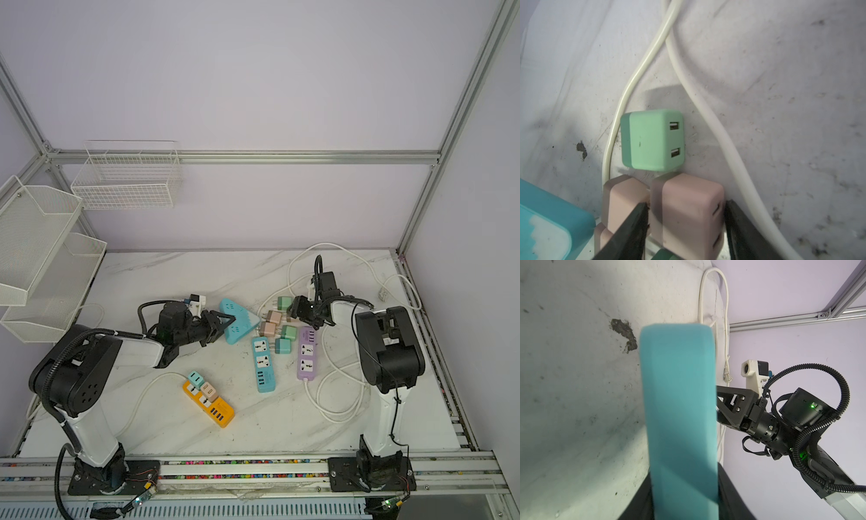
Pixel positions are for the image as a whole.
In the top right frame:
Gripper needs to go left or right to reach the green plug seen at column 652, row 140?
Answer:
left
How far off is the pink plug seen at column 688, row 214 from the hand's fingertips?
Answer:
1.3 centimetres
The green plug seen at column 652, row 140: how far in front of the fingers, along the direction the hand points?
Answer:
2.6 centimetres
